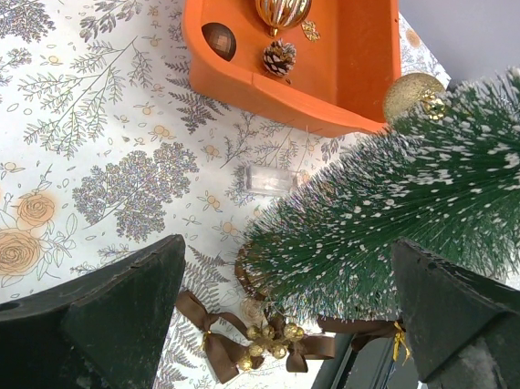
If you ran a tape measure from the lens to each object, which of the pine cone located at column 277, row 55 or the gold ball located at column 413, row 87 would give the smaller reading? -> the gold ball
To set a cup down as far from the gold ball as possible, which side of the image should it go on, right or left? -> left
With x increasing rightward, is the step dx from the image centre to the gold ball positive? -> yes
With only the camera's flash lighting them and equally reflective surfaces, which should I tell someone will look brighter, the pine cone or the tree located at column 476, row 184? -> the tree
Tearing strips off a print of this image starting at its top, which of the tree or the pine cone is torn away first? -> the pine cone
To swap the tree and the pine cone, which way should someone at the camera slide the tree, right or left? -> left
